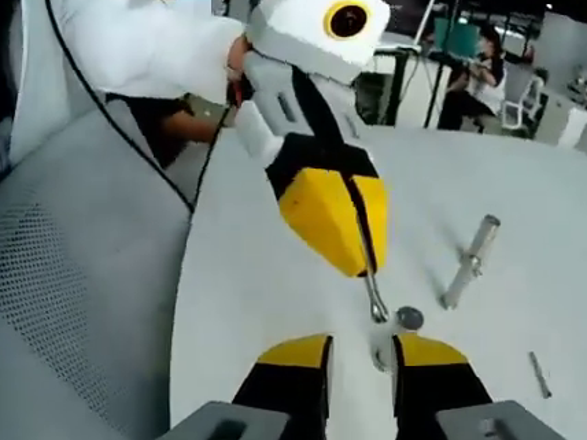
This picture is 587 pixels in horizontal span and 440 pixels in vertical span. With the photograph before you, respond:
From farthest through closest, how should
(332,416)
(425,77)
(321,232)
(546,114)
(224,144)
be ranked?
(546,114), (425,77), (224,144), (332,416), (321,232)

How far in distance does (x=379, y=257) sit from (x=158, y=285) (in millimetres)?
238

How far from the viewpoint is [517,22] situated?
299.3 centimetres

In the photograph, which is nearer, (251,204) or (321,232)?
(321,232)

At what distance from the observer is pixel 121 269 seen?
9.40 inches

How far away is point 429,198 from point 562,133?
3204 mm

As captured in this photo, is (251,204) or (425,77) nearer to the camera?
(251,204)

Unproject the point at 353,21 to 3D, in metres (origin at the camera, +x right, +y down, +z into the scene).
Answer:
(0.029, -0.113, 0.135)

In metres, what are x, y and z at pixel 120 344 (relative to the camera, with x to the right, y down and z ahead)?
(-0.153, 0.105, 0.199)

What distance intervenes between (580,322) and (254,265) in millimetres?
372

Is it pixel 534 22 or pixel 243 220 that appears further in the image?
pixel 534 22

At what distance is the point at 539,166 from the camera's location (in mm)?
492

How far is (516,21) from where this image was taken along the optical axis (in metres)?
2.989

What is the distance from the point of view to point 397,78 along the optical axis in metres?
0.806

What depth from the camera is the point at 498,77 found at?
166.0cm

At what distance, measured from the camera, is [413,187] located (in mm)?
400

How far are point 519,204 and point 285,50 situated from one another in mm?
439

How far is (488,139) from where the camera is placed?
1.939ft

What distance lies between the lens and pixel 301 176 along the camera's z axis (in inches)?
4.66

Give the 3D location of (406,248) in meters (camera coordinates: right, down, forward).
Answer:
(0.123, 0.033, 0.302)

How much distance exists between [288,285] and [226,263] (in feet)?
0.223

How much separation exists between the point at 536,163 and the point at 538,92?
10.049 ft

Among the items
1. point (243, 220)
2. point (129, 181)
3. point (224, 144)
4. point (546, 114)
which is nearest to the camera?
point (129, 181)
